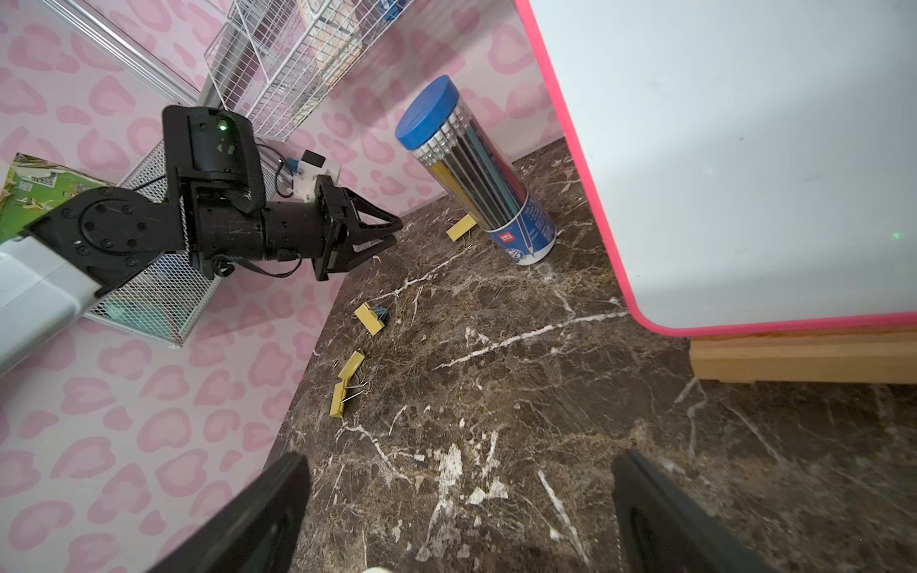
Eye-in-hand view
<question>In the left-right direction, how far is the wooden stand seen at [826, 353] from the fingers? A rough figure will do. Tell me briefly.</question>
<answer>18 cm to the right, more or less.</answer>
<question>How far must the fingertips go to be at the yellow clip seen at [460, 225]? A rough figure will do. Answer in a sentence.</question>
<answer>The fingertips are 45 cm from the yellow clip seen at [460, 225].</answer>
<question>Is the gripper going to be short of the wooden stand even after moving 3 cm in the direction it points?</question>
<answer>yes</answer>
